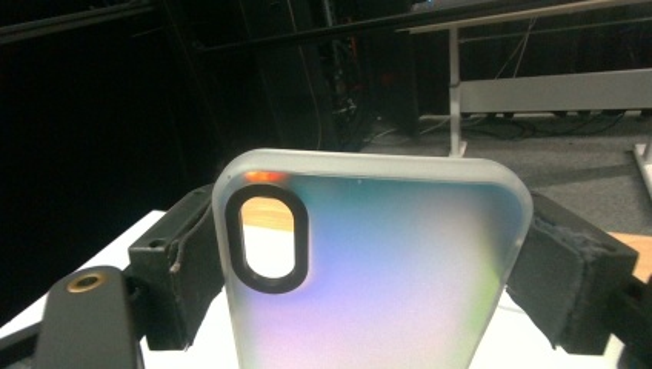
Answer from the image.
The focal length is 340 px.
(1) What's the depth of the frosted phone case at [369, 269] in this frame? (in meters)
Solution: 0.077 meters
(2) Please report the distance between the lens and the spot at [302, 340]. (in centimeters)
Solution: 8.8 centimeters
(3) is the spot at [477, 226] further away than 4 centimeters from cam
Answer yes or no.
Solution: yes
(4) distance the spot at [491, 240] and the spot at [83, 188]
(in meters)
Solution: 1.341 meters
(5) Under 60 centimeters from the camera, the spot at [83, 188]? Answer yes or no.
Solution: no
